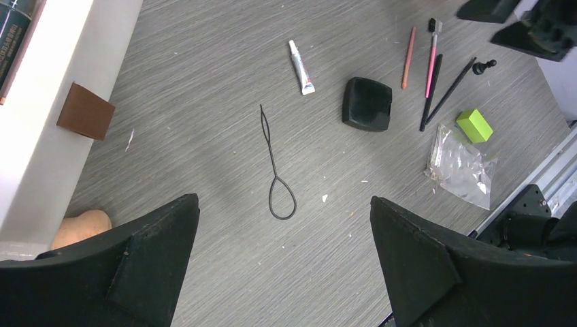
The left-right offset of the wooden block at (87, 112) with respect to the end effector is 0.094 metres left.
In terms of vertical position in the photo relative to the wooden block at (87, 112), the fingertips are further down.
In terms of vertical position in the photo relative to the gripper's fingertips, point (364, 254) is further down.
